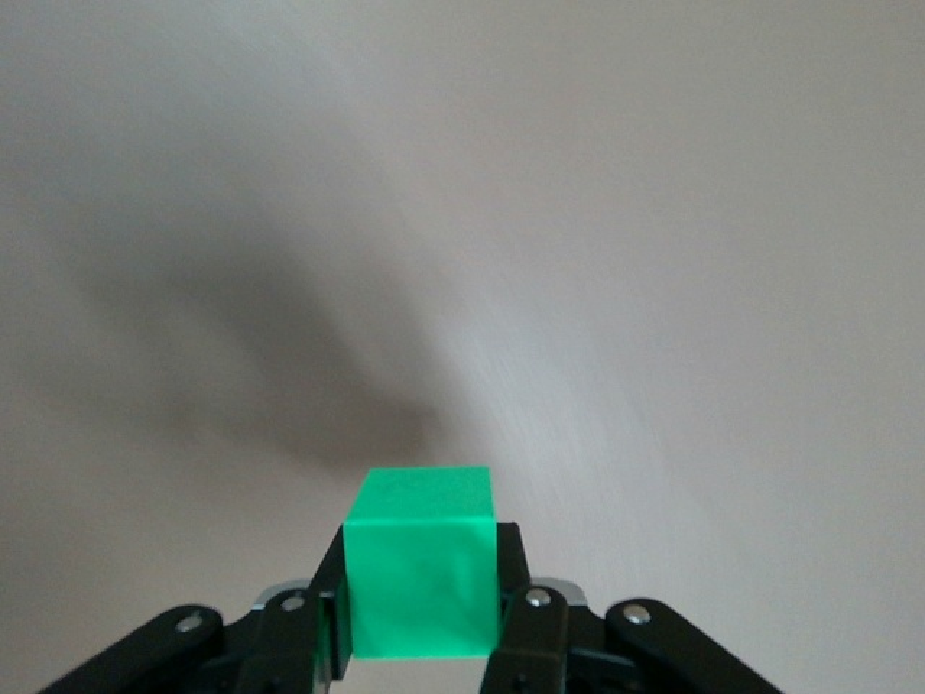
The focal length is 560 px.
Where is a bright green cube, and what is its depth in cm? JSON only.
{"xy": [419, 527], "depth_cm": 12.2}
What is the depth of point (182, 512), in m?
0.208
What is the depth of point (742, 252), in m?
0.222
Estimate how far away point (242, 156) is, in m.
0.202
